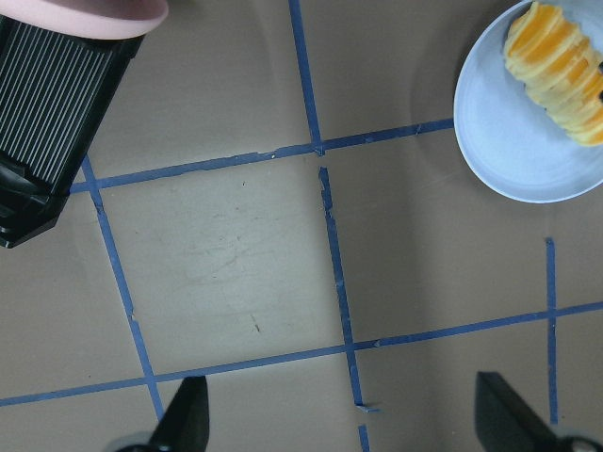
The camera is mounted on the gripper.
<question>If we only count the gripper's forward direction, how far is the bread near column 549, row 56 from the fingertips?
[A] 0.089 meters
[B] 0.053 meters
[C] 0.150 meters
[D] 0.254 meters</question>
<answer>[D] 0.254 meters</answer>
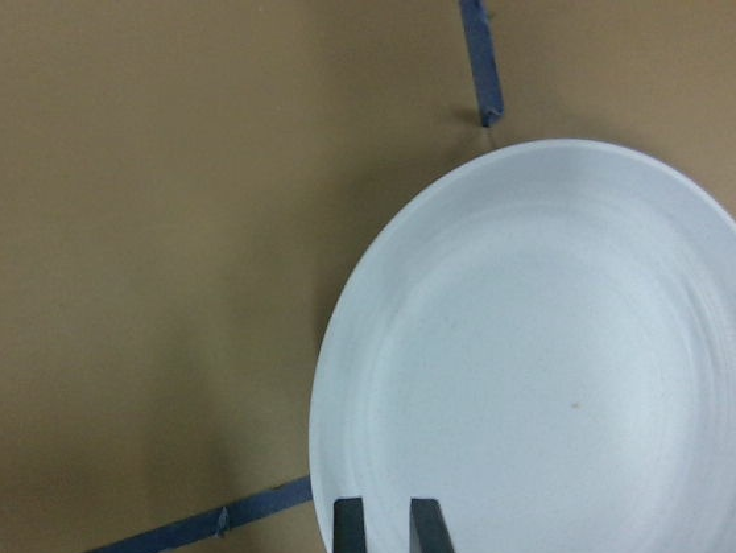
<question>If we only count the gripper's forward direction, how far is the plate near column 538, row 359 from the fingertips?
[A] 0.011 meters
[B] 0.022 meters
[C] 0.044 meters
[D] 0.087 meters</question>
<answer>[D] 0.087 meters</answer>
